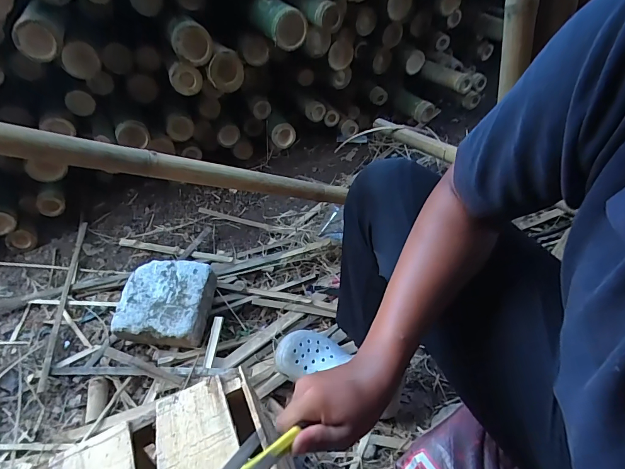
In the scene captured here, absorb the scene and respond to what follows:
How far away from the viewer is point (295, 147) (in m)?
1.408

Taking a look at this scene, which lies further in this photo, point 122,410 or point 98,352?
point 98,352

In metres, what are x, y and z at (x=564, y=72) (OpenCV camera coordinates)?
(0.156, -0.100, 0.230)

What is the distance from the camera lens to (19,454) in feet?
2.412

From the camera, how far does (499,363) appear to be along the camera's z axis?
0.490 m

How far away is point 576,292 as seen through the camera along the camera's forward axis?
28.0 centimetres

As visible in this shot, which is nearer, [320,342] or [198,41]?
[320,342]

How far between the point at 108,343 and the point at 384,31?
1.279 m

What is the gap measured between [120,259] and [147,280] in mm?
287

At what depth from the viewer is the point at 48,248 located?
45.54 inches

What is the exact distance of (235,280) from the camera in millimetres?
1025

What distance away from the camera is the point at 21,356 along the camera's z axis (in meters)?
0.891

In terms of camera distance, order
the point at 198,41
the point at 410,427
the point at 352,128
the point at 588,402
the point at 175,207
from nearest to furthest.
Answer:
1. the point at 588,402
2. the point at 410,427
3. the point at 198,41
4. the point at 175,207
5. the point at 352,128

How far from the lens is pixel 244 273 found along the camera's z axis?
1034 millimetres

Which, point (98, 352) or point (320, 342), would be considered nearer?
point (320, 342)

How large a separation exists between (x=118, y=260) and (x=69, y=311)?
0.651 feet

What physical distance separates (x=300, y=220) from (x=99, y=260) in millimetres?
615

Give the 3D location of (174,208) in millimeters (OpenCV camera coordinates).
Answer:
(-458, -85, 1234)

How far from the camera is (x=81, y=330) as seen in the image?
94.5 cm

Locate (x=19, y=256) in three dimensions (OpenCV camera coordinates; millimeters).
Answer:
(-889, 68, 1129)

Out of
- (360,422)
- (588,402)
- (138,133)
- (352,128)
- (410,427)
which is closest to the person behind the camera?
(588,402)

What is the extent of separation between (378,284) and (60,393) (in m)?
0.766

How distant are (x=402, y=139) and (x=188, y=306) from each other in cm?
68.9
